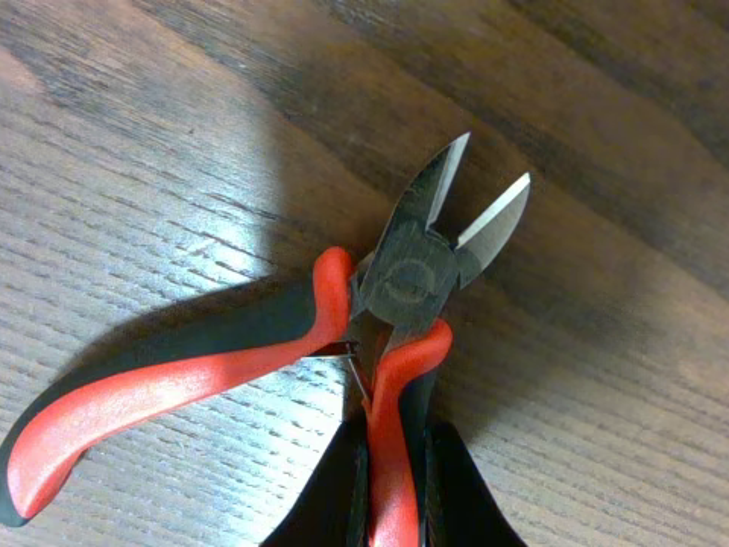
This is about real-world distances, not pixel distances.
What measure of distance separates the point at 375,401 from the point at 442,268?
0.026 metres

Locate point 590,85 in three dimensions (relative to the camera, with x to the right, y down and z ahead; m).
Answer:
(0.032, -0.027, 0.068)

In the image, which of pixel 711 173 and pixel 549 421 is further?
pixel 549 421

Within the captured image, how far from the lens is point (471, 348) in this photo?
0.087 meters

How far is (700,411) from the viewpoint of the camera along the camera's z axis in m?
0.088

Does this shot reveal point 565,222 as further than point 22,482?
No

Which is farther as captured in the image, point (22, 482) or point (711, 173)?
point (22, 482)

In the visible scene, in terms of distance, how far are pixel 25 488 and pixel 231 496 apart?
3.8 centimetres

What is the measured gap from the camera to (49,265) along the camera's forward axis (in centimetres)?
8.7

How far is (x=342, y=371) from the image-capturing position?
0.296 ft

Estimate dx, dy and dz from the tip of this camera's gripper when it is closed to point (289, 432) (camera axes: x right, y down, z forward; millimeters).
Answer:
(-21, -3, 3)

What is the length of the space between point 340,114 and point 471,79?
2.0cm

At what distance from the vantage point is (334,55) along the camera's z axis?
70 mm

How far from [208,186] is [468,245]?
1.65 inches

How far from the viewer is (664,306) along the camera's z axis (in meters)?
0.080

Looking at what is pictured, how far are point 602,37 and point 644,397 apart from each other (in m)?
0.063

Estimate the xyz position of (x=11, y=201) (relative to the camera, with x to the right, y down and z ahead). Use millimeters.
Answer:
(-57, -12, 83)

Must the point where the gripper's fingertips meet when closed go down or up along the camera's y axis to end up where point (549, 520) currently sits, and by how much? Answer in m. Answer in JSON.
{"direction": "down", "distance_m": 0.019}

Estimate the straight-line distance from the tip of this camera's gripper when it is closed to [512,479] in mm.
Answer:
25

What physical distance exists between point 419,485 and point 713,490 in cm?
6.3

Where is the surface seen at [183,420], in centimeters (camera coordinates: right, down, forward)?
(-3.5, 2.9, 9.9)

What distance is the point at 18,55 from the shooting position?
0.243 ft

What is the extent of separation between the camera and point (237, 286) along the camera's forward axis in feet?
0.281

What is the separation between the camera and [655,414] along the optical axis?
0.292 ft

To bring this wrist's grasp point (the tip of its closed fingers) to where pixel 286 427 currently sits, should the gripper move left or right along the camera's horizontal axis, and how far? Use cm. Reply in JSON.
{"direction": "left", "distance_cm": 2.1}
